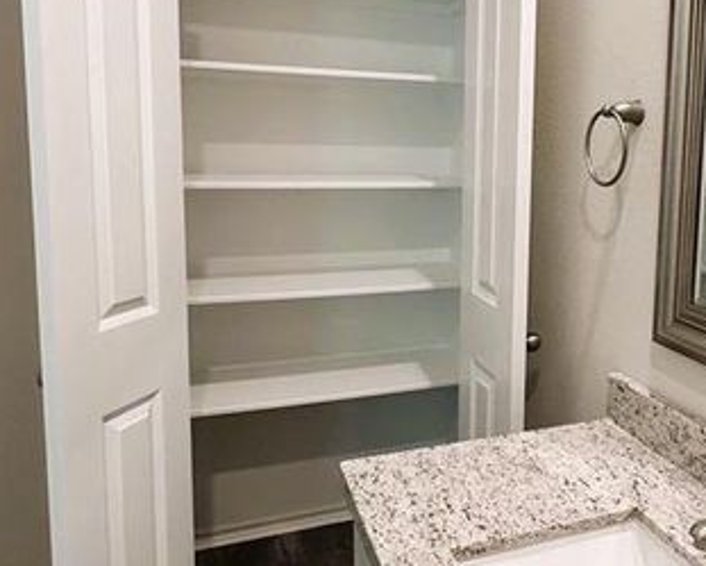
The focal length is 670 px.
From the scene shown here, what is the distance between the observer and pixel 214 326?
2427 millimetres

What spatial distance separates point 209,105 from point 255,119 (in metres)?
0.14

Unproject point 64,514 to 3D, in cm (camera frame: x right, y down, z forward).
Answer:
(-50, 41, 140)

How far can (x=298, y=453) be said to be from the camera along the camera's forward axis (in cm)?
259

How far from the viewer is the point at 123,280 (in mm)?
1489

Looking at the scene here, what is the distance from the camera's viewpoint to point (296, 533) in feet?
8.59

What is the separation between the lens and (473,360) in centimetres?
177

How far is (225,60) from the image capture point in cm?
224

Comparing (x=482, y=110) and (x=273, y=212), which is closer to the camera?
(x=482, y=110)

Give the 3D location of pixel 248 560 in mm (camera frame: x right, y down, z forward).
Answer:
(-314, 929, 2486)

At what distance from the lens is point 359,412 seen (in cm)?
260

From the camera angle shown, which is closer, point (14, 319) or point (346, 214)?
point (14, 319)

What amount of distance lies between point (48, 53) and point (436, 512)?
3.26 ft

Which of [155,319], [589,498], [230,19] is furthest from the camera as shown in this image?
[230,19]

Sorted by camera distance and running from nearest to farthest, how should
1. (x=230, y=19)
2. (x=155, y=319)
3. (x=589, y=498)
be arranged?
(x=589, y=498) < (x=155, y=319) < (x=230, y=19)

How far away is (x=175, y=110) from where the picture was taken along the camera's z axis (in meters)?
1.57

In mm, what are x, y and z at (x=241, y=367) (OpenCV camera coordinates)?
(-342, 272, 2438)

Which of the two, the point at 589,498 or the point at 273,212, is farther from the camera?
the point at 273,212

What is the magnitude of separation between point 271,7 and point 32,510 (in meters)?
1.57

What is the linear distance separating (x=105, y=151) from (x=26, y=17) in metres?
0.27

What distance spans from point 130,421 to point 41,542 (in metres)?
0.44

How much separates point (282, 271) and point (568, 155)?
3.81ft

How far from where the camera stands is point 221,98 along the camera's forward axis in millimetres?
2243
